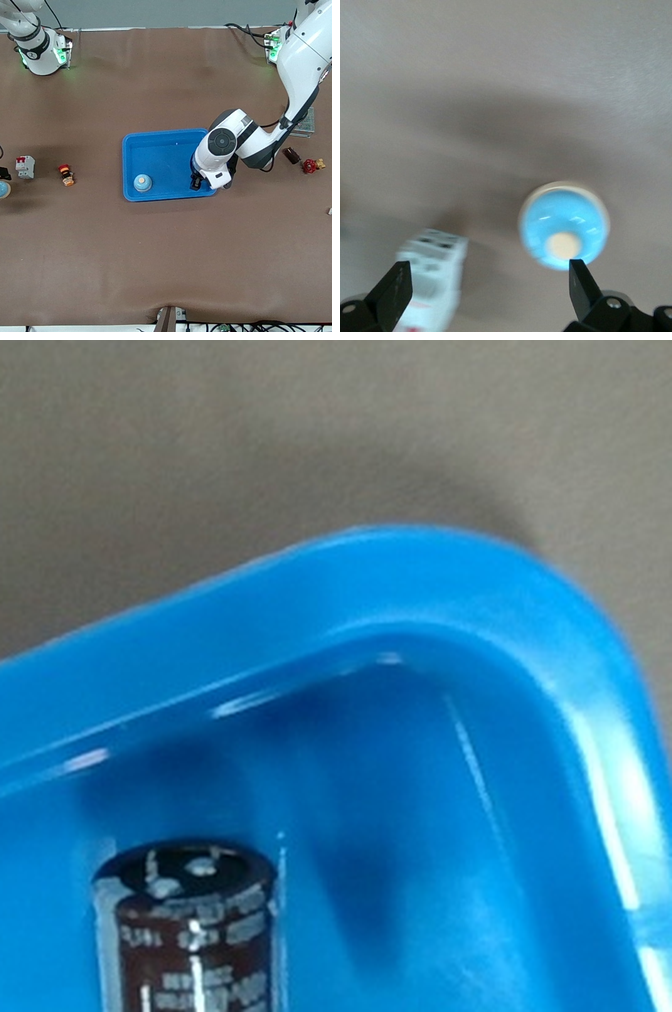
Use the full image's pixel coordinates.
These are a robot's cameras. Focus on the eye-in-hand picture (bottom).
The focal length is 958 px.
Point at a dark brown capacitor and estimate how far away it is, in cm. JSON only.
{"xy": [188, 1000], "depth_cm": 14.8}
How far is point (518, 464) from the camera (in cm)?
15.2
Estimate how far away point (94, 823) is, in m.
0.171
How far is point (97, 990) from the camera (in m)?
0.181
